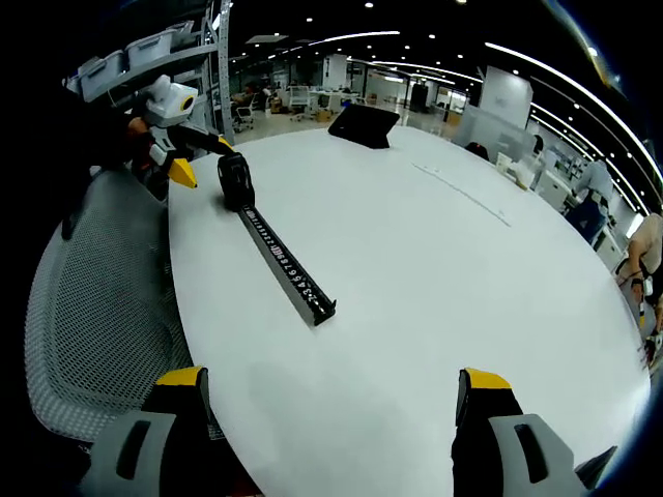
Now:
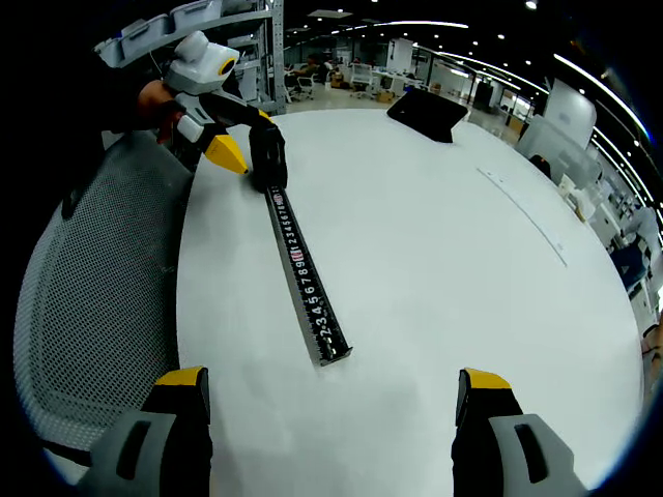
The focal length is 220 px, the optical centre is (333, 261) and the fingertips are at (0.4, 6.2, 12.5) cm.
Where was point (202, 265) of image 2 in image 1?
[195, 273]
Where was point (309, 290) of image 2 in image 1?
[301, 285]
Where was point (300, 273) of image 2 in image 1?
[291, 274]
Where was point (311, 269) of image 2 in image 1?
[299, 269]
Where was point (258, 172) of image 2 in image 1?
[228, 195]
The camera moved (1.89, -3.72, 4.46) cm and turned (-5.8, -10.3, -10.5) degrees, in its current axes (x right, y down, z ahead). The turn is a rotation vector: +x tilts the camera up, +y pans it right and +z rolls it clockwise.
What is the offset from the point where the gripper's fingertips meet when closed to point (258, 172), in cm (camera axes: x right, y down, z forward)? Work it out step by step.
In image 1: (228, 195)
Lens distortion: too large to triangulate
Depth by eye ≈ 27.2 cm
Right of the camera ≈ -10.3 cm
Down from the camera ≈ -12.3 cm
From the fingertips = (right, down, depth) - fingertips = (-10.3, -12.3, 27.2) - (0.4, 6.2, 12.5) = (-10.7, -18.5, 14.7) cm
Between the fingers? no
